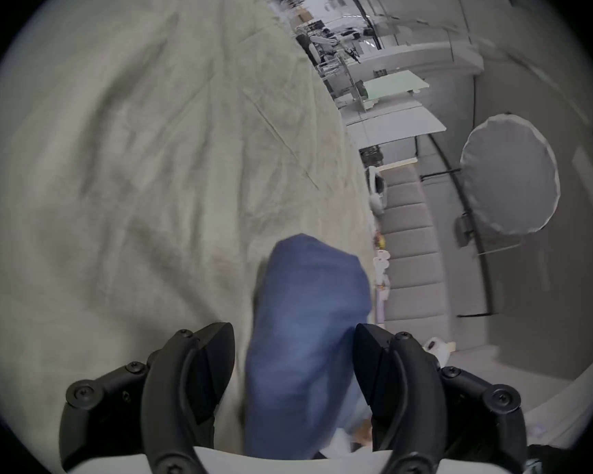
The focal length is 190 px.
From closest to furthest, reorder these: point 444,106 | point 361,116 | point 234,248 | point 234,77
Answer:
1. point 234,248
2. point 234,77
3. point 361,116
4. point 444,106

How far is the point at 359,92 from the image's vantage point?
9.352ft

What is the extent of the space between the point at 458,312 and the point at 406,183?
592.2 centimetres

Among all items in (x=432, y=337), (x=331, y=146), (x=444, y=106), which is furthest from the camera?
(x=444, y=106)

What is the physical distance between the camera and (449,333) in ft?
2.14

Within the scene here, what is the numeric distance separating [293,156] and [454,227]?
24.177ft

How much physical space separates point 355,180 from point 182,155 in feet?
2.21

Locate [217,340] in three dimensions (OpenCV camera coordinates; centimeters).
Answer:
(-4.1, 5.3, 8.6)

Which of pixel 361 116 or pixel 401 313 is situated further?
pixel 361 116

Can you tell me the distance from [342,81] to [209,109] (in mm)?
5365

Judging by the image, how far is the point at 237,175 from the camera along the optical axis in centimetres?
13.9

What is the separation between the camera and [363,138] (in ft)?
8.86

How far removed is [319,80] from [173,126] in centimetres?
79.2

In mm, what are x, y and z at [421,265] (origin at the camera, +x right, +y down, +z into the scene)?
(644, 143, 864)

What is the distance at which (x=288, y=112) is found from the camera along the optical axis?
0.824 feet

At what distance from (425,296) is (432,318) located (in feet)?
0.37

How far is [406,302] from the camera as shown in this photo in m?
0.83

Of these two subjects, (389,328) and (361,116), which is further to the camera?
(361,116)

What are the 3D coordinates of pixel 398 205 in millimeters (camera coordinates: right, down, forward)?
(606, -188, 1053)

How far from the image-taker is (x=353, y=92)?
3171 mm

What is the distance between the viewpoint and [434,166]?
6099mm

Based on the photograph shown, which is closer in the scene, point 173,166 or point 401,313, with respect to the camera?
point 173,166

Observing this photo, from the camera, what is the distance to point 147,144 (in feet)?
0.25
